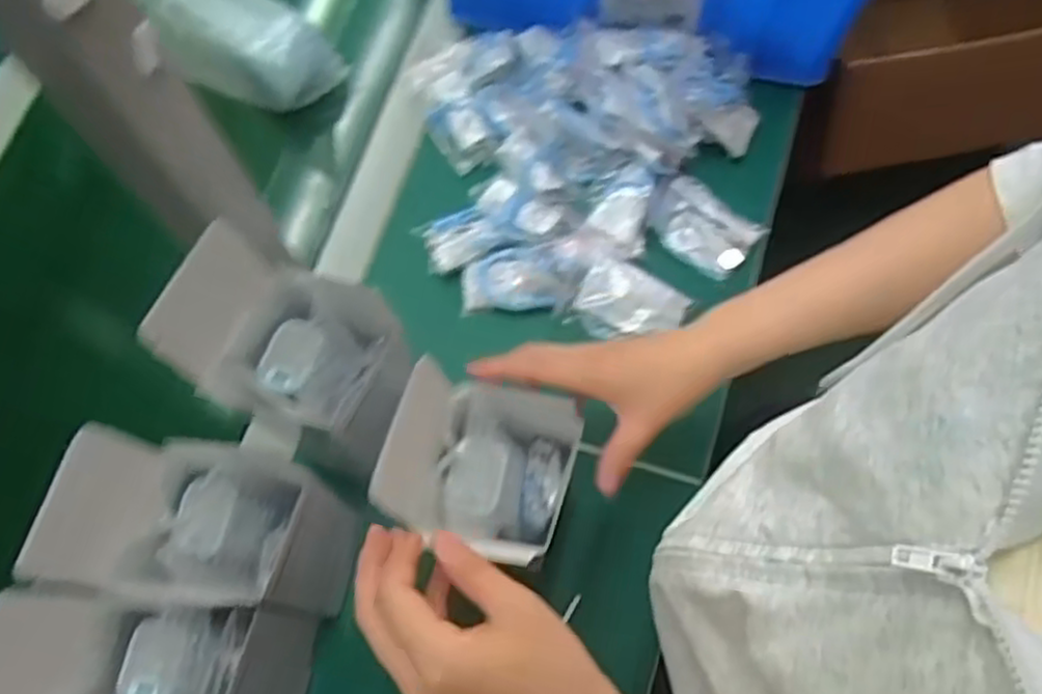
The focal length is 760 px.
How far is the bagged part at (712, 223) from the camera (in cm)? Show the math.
Edge pixels: (654, 195), (745, 262)
True size ≈ 9.0 cm
Size in the image = √((745 − 654)² + (262 − 195)²) = 113 px
Distance from the camera = focal length × true size / size in the image = 760 × 9.0 / 113 = 60.5 cm
